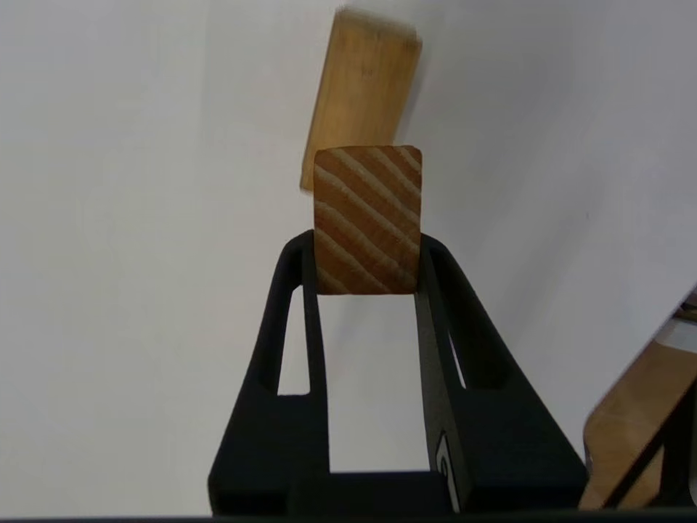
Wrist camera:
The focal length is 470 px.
### What's the camera depth reading for the surface at (422,489)? In cm, please. Roughly is fine. Don't use digits.
six centimetres

### Can you see whether the arched block seen at (363,95) or the triangular block seen at (367,219) is farther from the camera?
the arched block

### depth of the surface at (200,483)
In cm, please. Roughly is fine. Don't use digits.
thirty-seven centimetres

